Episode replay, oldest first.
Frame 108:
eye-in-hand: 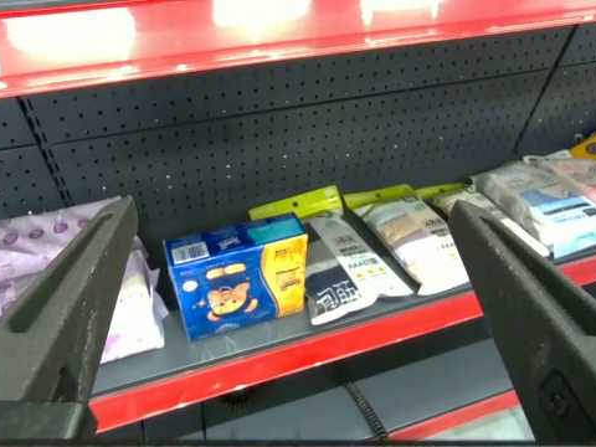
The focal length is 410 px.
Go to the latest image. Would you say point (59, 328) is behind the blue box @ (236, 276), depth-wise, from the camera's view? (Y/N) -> N
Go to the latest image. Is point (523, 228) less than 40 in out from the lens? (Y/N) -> Y
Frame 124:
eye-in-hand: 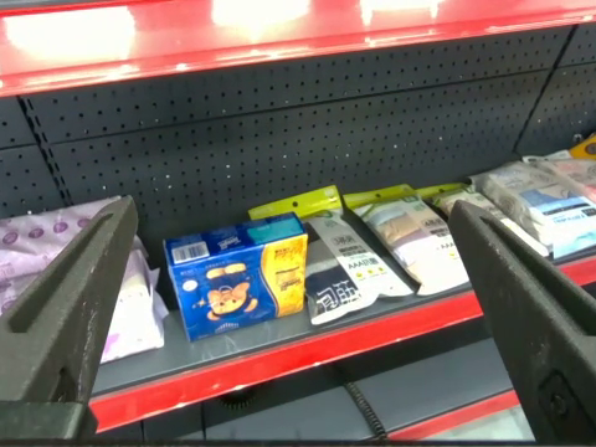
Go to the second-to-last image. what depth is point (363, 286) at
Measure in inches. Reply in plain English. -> 21.7 in.
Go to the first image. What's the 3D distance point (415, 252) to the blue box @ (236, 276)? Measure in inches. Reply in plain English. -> My estimate is 11.6 in.
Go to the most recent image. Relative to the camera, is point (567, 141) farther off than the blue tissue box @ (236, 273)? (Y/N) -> Y
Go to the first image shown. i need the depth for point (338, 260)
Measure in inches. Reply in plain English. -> 22.9 in from the camera.
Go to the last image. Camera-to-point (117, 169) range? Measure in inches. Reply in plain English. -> Close to 23.3 in.
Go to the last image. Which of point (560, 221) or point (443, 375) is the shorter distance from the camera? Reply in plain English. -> Point (560, 221) is closer to the camera.
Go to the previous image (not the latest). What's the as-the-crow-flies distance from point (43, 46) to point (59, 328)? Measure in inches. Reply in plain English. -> Close to 7.5 in.
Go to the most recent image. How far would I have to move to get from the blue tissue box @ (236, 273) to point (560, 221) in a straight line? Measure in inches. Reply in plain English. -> Estimated: 20.7 in.
